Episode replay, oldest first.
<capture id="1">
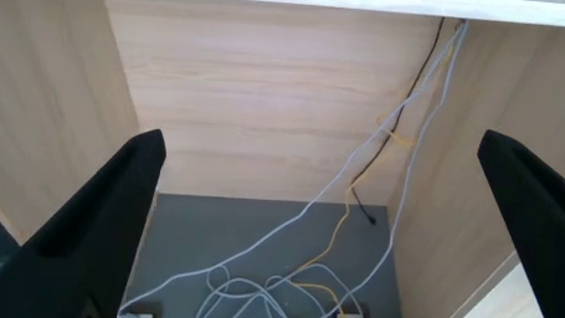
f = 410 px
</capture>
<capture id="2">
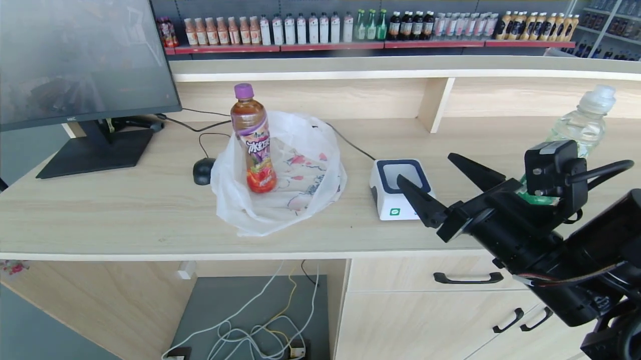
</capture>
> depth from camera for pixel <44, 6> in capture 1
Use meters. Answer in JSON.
{"result_m": 0.68}
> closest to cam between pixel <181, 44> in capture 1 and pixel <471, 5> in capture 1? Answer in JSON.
{"result": "pixel <471, 5> in capture 1"}
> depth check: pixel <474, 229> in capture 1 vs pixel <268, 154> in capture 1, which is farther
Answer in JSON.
{"result": "pixel <268, 154> in capture 1"}
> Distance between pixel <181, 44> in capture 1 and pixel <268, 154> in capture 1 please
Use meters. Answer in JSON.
{"result_m": 0.40}
